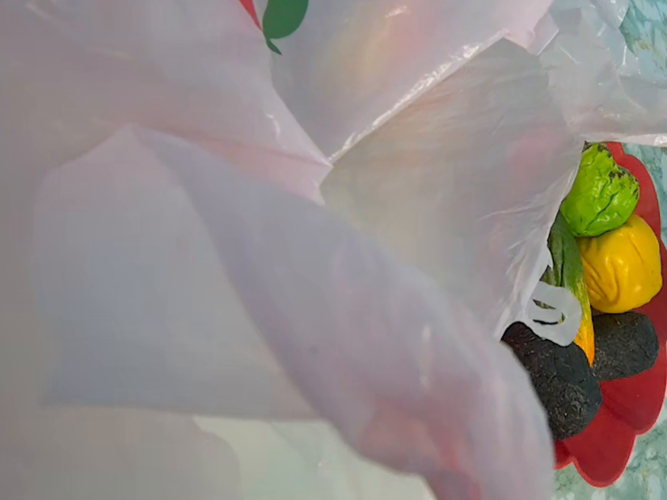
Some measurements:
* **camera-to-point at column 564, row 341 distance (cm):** 33
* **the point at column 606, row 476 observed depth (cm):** 35
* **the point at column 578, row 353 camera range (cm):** 33
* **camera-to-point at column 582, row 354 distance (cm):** 33
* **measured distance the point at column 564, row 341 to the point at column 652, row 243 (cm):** 13
